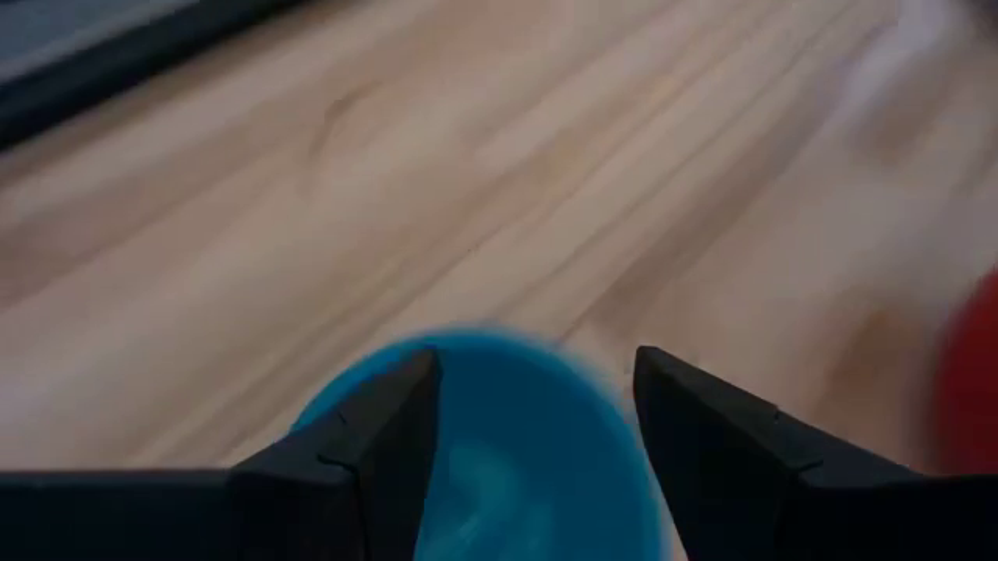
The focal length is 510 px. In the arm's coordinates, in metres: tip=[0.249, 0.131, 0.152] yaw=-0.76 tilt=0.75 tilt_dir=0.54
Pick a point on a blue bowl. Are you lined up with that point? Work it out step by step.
Blue bowl: at (499, 454)
Going straight down, the gripper lands at: (452, 431)
Gap right in the image: about 0.025 m
Gap up in the image: about -0.010 m
Image right, in the arm's axes = (cos(yaw), sin(yaw)) = (cos(-0.76), sin(-0.76)) = (0.725, -0.689)
Image up, in the arm's axes = (-sin(yaw), cos(yaw)) = (0.689, 0.725)
Move = gap right * image right + gap up * image up = 0.025 * (0.725, -0.689) + (-0.010) * (0.689, 0.725) = (0.011, -0.024) m
Goal = tip + move = (0.249, 0.131) + (0.011, -0.024) = (0.260, 0.107) m
Length of the move = sqrt(0.011^2 + (-0.024)^2) = 0.026 m
Lined up (within 0.02 m)? 0.026 >= 0.02, so no
